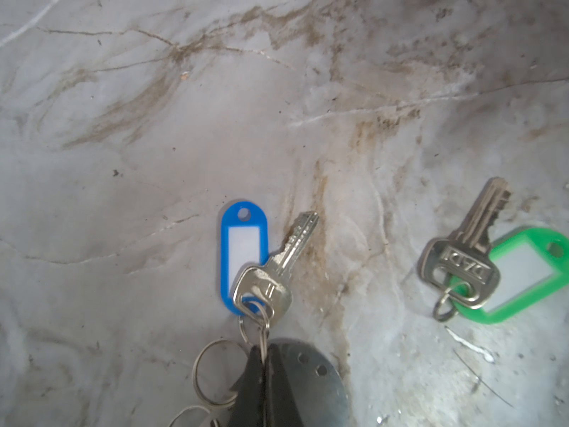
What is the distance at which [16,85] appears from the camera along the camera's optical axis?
14.0 cm

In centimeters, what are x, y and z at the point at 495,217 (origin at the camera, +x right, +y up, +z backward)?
(8.7, -0.2, -10.8)

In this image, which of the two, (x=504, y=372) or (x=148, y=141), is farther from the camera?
(x=148, y=141)

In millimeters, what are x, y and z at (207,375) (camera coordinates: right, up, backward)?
(-35, -69, -102)

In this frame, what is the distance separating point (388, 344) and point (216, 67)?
15.5 centimetres

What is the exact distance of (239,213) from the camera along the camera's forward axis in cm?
11.4

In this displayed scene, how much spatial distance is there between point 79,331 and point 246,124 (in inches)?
5.13

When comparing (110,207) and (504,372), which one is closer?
(504,372)

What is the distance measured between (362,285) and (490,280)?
0.156 ft

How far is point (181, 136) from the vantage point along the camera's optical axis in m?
0.13

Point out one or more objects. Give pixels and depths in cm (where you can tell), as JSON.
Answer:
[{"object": "bright blue oblong plastic tag", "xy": [243, 246], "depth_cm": 10.9}, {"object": "small silver split ring", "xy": [264, 328]}, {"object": "grey-veined marble tabletop", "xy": [73, 221], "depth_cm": 12.0}]

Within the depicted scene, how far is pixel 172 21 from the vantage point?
5.61 inches

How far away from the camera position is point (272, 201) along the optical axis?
11.7cm

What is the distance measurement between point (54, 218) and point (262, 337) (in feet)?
0.43

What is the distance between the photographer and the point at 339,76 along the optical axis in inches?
5.07

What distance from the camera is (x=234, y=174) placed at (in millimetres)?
121

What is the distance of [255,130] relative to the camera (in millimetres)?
125
